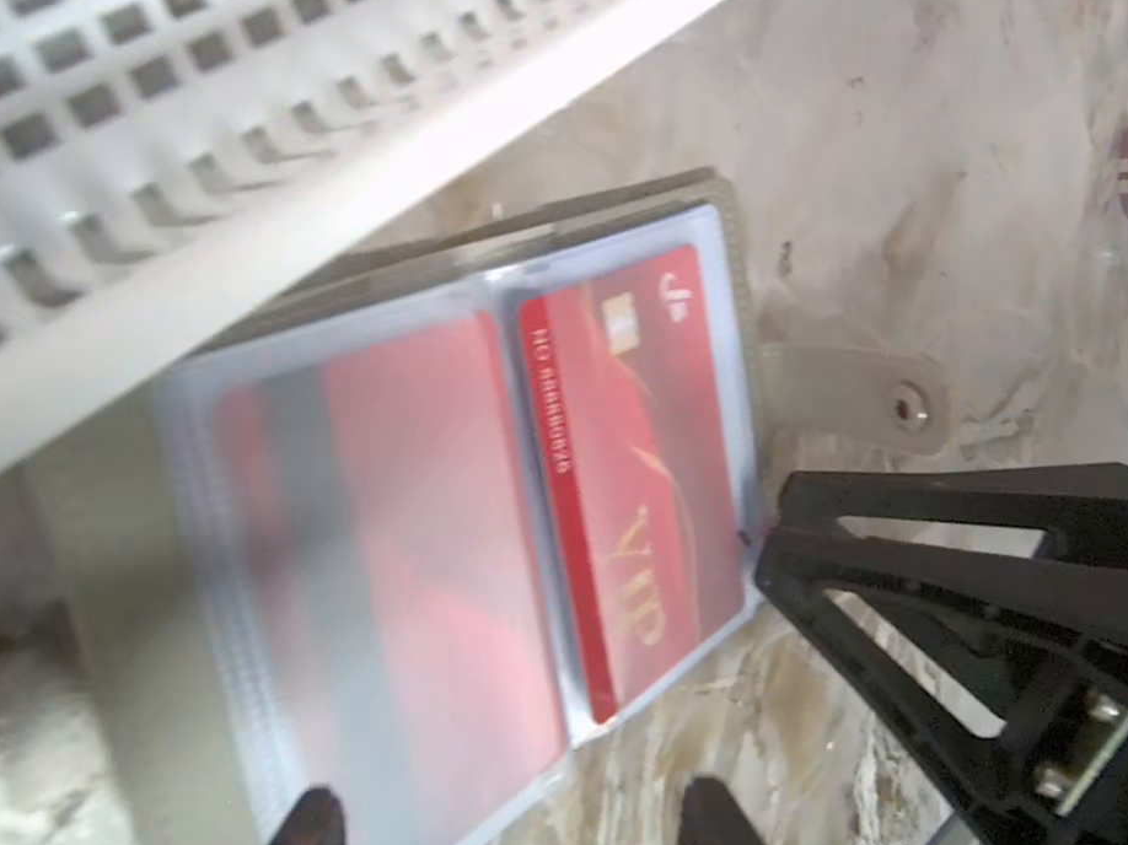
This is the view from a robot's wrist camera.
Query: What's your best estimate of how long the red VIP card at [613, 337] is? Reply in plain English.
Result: Physically, the red VIP card at [613, 337] is about 0.087 m in length.
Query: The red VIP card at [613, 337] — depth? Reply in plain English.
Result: The red VIP card at [613, 337] is at a depth of 0.184 m.
